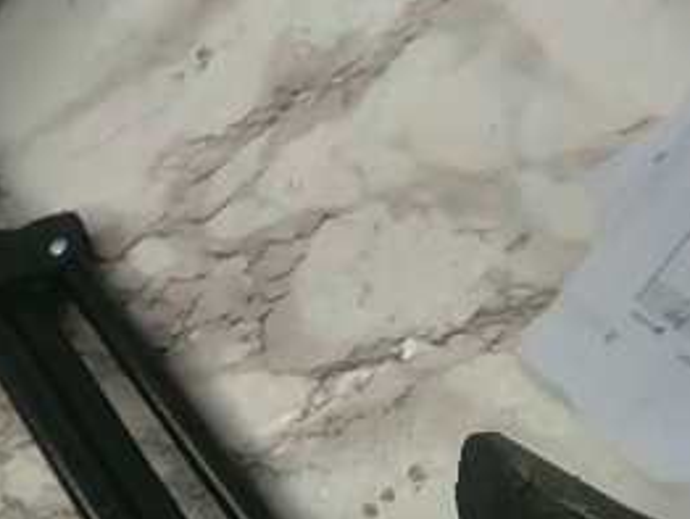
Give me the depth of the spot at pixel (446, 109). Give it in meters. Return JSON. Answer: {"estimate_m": 0.325}
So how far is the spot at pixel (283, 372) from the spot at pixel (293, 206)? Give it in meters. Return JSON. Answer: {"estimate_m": 0.055}
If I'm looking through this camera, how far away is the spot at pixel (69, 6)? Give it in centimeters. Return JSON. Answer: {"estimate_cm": 40.8}
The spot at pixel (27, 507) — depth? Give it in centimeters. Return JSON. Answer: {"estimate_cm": 37.4}
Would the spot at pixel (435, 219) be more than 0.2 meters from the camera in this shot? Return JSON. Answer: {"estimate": true}
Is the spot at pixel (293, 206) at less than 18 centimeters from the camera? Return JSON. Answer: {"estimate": false}
